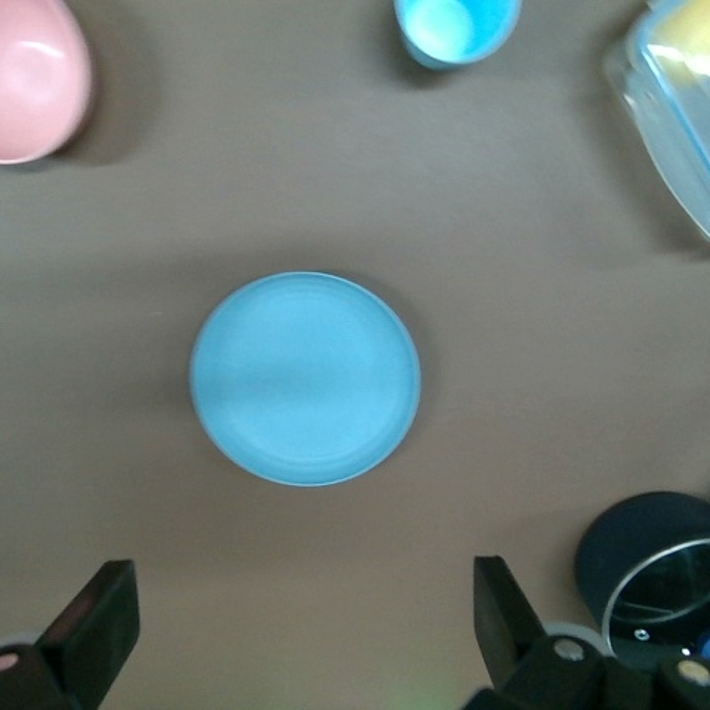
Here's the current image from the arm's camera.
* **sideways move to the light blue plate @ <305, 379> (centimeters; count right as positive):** -2.2
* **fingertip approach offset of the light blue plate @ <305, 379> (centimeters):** 35.9
